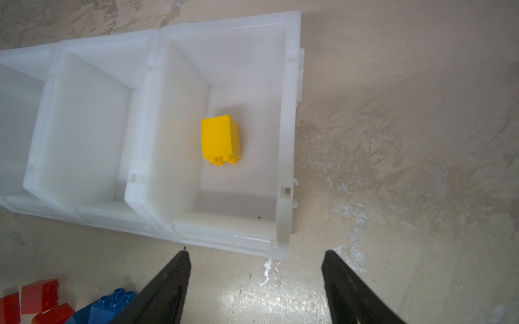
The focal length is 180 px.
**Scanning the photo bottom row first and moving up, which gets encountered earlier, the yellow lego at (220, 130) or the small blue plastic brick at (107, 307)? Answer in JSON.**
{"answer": "the small blue plastic brick"}

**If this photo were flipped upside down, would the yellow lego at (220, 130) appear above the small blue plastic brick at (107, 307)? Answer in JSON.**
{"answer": "no"}

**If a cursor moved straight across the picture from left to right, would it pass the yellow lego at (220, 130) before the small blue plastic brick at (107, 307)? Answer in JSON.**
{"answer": "no"}

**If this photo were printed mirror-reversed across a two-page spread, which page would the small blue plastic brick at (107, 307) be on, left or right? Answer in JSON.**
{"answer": "right"}

